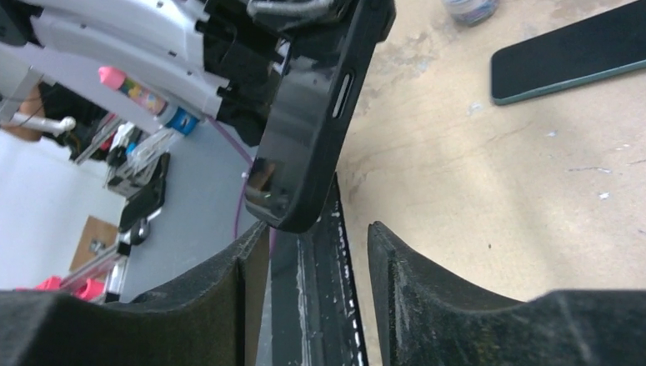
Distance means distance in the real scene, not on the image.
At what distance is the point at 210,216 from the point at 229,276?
544mm

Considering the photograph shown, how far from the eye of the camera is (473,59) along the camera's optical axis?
0.413m

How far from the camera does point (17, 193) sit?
2438 mm

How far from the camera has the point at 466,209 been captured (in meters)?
0.338

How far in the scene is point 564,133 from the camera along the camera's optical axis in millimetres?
313

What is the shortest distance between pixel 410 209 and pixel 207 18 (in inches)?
10.39

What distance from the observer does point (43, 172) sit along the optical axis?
261.7cm

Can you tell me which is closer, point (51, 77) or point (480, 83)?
point (480, 83)

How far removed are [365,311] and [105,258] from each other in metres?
0.632

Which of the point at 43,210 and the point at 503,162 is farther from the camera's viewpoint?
the point at 43,210

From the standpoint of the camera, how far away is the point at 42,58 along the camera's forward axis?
0.801 meters

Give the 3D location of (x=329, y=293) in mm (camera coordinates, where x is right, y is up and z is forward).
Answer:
(7, -119, 389)

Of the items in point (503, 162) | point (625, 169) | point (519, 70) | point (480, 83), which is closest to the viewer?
point (625, 169)

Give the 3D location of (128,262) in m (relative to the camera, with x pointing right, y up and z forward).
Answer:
(-0.392, -0.160, 0.722)

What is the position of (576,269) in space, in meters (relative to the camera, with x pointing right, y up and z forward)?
(0.187, -0.064, 0.263)

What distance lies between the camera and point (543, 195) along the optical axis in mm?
301

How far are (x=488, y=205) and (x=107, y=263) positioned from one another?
0.752m

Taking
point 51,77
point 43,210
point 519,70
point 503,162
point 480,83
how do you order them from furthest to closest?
point 43,210, point 51,77, point 480,83, point 519,70, point 503,162

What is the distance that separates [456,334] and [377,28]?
11.5 cm

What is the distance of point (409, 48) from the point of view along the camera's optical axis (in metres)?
0.489

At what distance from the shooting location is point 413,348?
0.072 meters

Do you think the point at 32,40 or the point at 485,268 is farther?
the point at 32,40

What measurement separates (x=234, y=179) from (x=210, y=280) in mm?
537
